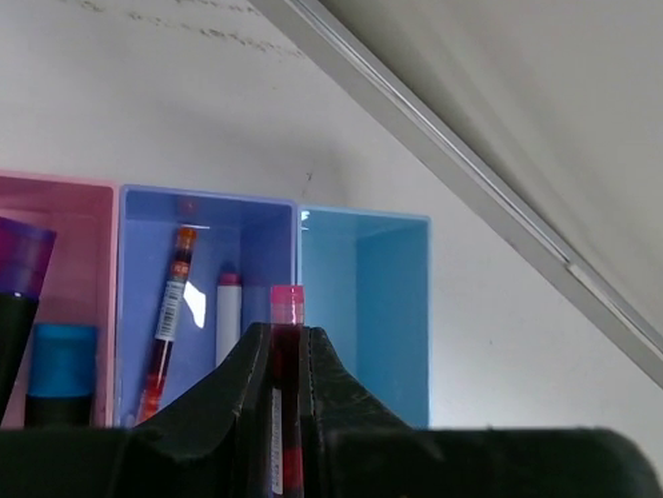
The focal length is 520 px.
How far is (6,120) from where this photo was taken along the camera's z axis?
24.5 centimetres

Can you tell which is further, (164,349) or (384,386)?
(384,386)

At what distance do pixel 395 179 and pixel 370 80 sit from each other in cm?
7.3

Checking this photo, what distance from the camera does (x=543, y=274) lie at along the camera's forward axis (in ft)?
1.371

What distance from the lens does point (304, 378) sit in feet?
0.325

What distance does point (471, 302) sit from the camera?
1.226ft

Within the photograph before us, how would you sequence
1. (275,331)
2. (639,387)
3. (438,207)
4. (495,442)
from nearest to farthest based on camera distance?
(495,442) < (275,331) < (438,207) < (639,387)

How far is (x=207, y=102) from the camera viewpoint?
29.5 centimetres

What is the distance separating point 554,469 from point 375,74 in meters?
0.368

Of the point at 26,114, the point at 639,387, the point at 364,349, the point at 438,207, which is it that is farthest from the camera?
the point at 639,387

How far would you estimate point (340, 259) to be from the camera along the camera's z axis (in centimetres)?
31.7

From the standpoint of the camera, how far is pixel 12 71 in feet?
0.817

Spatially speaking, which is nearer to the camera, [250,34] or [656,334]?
[250,34]

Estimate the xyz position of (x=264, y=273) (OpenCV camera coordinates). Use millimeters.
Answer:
(-33, 12, 254)

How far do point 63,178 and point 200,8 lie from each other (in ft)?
0.518

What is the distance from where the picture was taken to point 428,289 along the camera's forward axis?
0.260 metres

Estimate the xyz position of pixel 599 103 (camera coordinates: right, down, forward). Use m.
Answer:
(0.159, -0.086, 0.320)

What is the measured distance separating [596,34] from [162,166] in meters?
0.241

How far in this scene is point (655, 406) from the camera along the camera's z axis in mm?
460

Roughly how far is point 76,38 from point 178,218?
107 mm

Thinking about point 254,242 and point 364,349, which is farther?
point 364,349

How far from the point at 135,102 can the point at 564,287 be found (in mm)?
348

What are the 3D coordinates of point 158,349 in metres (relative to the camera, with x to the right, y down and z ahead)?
(-0.086, 0.050, 0.253)
